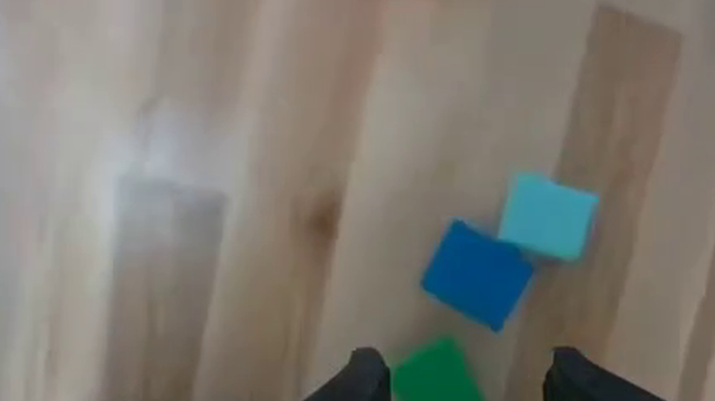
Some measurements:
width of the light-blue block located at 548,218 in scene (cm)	3.8
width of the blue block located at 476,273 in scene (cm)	4.0
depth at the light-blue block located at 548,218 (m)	0.222
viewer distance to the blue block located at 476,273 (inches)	8.5
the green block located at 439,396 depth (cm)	21.9
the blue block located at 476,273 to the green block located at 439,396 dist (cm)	5.1
